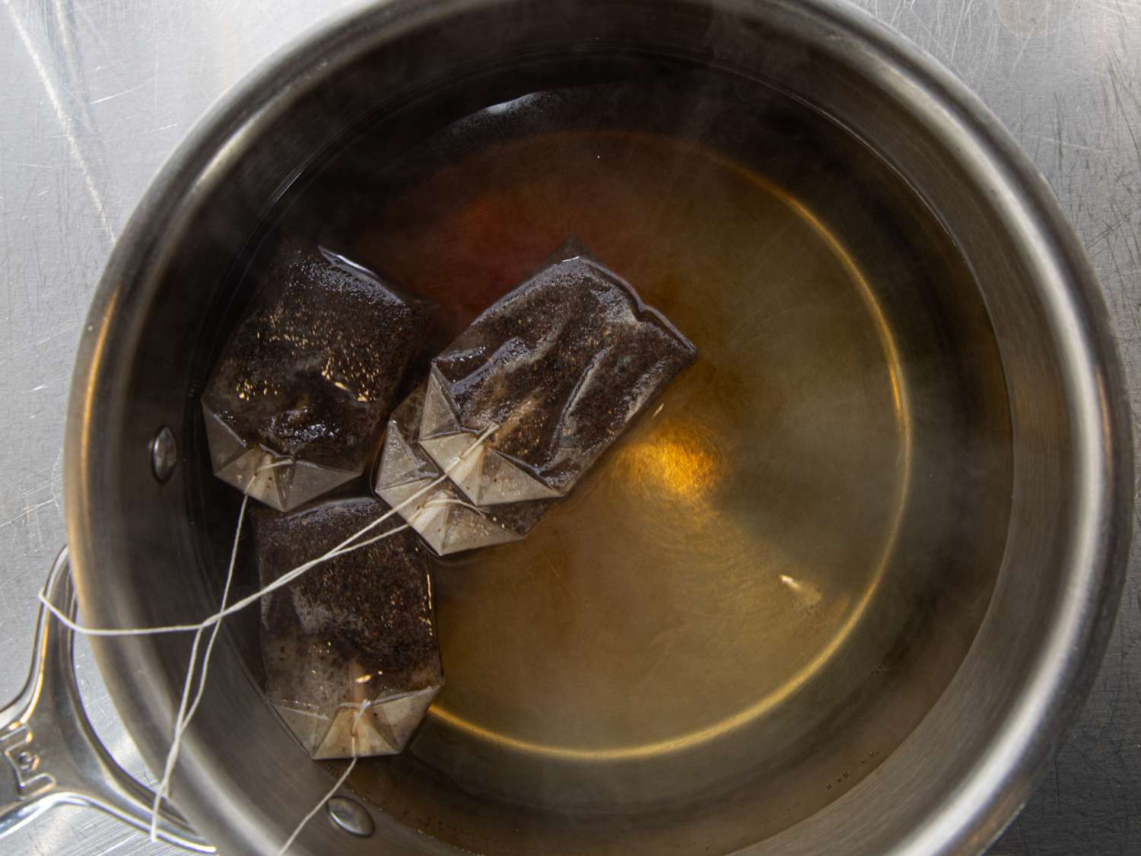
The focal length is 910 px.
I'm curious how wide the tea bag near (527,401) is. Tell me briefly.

Around 3.9 centimeters across.

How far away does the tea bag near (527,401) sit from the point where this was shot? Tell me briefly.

Roughly 19.2 centimeters from the viewpoint.

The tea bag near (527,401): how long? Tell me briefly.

About 6.8 centimeters, I think.

